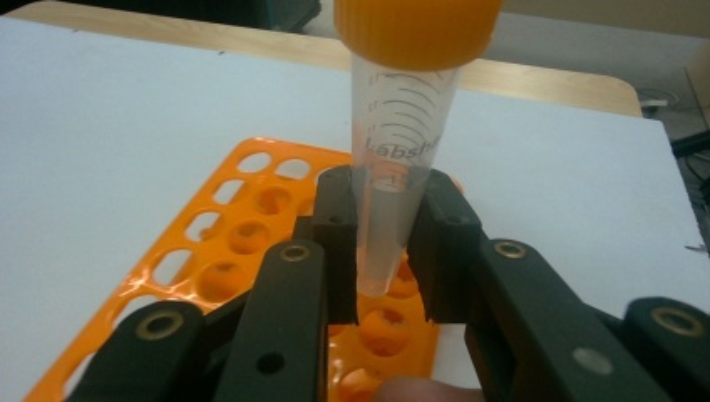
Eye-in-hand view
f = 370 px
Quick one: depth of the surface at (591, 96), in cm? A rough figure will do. 34 cm
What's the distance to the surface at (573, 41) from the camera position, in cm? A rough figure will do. 172 cm
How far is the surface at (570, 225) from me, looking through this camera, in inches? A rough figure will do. 9 in
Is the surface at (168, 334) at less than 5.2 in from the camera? yep
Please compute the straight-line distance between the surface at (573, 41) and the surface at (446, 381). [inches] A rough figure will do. 80 in
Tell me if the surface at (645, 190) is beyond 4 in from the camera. yep
